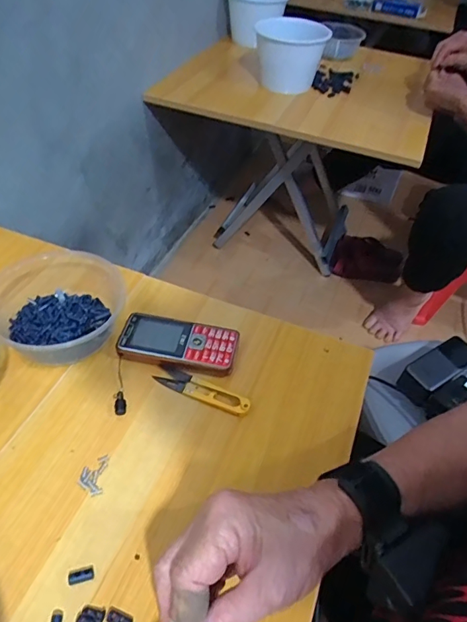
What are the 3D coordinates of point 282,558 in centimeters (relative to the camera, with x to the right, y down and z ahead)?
(3.0, 15.1, 27.6)

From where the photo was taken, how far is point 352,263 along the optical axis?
4.411 ft

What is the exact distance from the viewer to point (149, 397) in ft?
1.52

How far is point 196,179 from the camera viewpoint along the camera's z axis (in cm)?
144.3

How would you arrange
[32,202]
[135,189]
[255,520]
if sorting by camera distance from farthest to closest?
1. [135,189]
2. [32,202]
3. [255,520]

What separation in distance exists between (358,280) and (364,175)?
1.378 ft

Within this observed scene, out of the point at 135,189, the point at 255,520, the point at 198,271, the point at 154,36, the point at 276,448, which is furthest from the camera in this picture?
the point at 198,271

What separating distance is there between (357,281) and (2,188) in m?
0.99

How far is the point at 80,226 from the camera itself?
0.92 m

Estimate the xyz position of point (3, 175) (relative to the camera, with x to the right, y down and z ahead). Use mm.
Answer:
(-354, -208, 699)

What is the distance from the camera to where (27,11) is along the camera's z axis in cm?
65.6

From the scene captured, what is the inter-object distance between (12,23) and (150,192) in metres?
0.55

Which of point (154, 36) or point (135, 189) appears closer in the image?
point (154, 36)

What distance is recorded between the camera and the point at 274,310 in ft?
4.53

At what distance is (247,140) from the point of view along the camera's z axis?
1.34 m

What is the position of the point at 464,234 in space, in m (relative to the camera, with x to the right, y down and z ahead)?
(0.476, -0.159, 0.937)

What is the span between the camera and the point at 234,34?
1.29m

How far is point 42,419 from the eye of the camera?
0.44 m

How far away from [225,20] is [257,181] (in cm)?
47.5

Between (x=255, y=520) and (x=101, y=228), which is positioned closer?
(x=255, y=520)

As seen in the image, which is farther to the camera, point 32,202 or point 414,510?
point 32,202

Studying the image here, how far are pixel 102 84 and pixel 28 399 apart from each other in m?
0.68

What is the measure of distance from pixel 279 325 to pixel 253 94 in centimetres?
79.6
